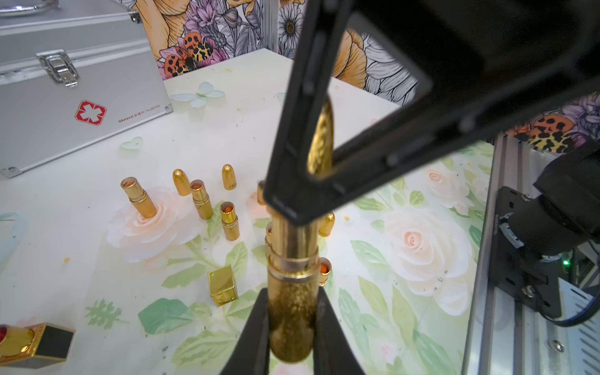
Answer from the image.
The TCP must translate sideways to align with the gold bullet-shaped lipstick at (136,193), by 193 millimetres left.
Along the gripper's pointing direction, the gold bullet-shaped lipstick at (136,193) lies ahead of the fingertips by 162 millimetres.
